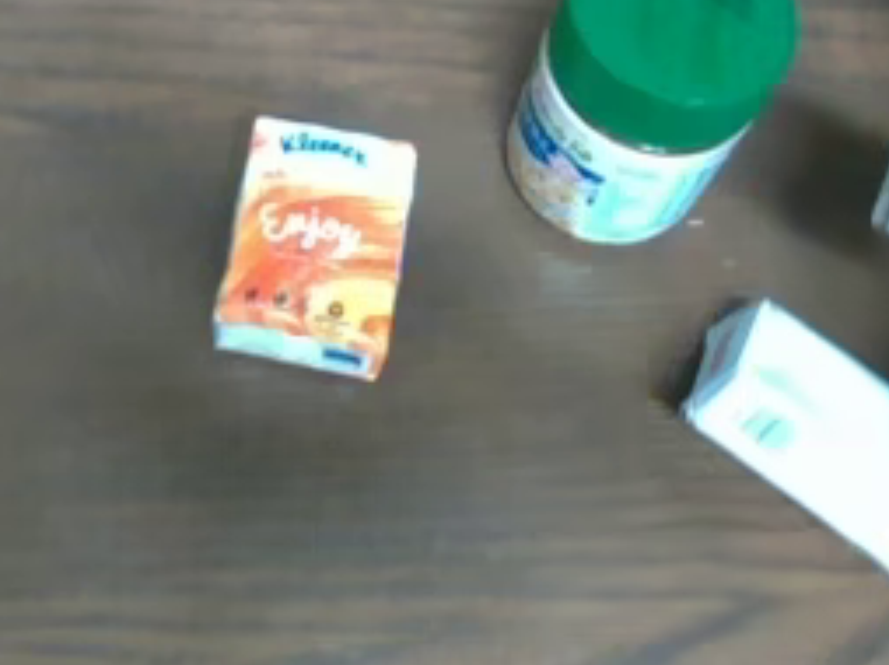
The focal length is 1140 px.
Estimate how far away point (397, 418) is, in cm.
35.3
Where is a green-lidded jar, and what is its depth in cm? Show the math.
Position in the image: (673, 33)
Endpoints: (550, 32), (744, 129)
Apparent size = √((744 - 550)² + (129 - 32)²) = 217 px
Real size ≈ 6.0 cm
Distance from the camera = focal length × real size / apparent size = 1140 × 6.0 / 217 = 31.5 cm
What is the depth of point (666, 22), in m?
0.313
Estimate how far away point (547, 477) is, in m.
0.349
